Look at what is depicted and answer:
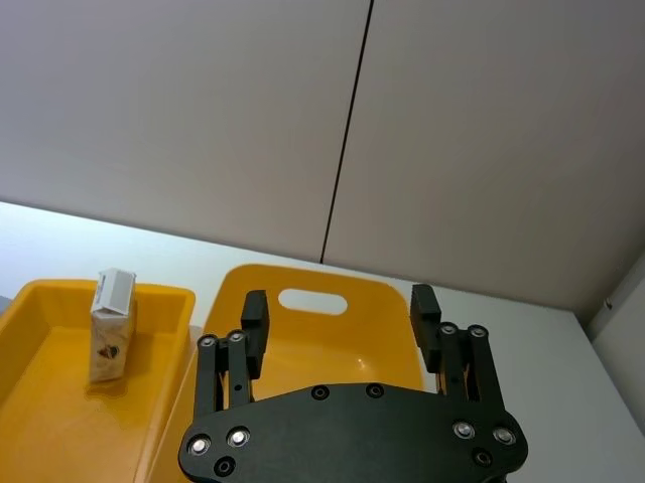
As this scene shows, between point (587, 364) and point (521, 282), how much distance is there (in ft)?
0.505

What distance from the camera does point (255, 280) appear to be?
17.75 inches

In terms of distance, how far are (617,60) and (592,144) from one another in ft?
0.332

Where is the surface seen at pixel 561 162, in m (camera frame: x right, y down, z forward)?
(0.313, -0.104, 0.517)

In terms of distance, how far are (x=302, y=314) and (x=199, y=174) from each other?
26.4cm

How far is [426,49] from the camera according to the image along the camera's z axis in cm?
44.4

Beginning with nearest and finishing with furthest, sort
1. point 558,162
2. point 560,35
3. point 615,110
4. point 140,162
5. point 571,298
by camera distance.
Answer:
1. point 560,35
2. point 615,110
3. point 558,162
4. point 140,162
5. point 571,298

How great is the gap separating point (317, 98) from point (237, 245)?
0.281m

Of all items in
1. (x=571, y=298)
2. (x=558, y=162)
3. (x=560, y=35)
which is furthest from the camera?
(x=571, y=298)

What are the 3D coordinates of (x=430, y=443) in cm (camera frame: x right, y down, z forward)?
(2.8, 5.4, 10.4)

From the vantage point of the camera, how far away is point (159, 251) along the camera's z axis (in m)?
0.609

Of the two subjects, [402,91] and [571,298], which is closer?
[402,91]

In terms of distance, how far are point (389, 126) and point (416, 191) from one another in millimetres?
109

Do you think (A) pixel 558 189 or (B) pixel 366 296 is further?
(A) pixel 558 189

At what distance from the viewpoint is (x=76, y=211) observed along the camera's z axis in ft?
2.086

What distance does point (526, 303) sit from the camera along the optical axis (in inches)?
27.00

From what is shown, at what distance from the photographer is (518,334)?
62.3 centimetres

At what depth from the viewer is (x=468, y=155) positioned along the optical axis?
1.718 ft

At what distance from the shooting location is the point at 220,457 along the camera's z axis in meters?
0.105

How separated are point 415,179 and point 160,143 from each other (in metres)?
0.362

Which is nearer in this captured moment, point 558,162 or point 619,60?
point 619,60

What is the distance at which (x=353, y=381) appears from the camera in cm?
48.6

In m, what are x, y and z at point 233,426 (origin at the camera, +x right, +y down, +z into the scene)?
(-0.026, 0.053, 0.113)
